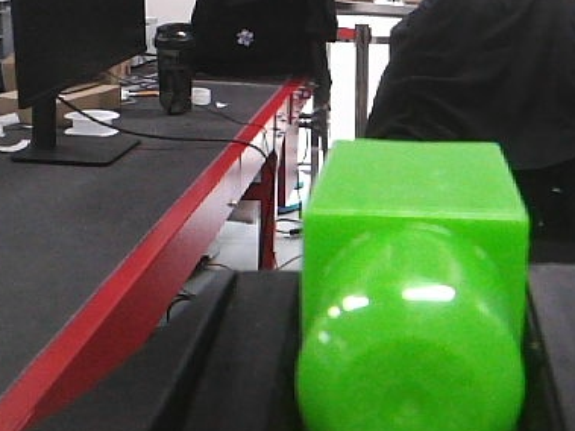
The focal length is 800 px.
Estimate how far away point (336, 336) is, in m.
0.087
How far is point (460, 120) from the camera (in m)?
1.958
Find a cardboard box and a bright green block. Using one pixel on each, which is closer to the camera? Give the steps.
Cardboard box: at (102, 94), depth ≈ 175.9 cm
Bright green block: at (416, 226), depth ≈ 9.6 cm
Comparison: 9.6 < 175.9
Closer to the camera: bright green block
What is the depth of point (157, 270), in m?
1.041
